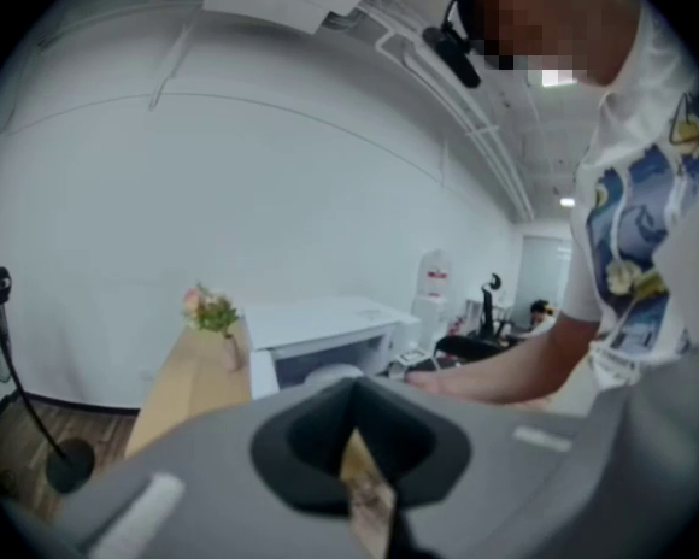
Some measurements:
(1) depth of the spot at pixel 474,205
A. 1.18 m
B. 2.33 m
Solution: B. 2.33 m
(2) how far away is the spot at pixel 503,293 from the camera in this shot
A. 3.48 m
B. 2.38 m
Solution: B. 2.38 m
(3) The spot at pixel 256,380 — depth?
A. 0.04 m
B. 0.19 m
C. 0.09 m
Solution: B. 0.19 m
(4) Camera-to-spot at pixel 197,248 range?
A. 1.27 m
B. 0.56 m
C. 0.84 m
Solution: C. 0.84 m
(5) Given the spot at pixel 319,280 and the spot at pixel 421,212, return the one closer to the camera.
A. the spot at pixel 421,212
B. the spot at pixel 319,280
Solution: B. the spot at pixel 319,280
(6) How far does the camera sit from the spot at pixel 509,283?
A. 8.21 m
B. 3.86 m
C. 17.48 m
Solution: B. 3.86 m
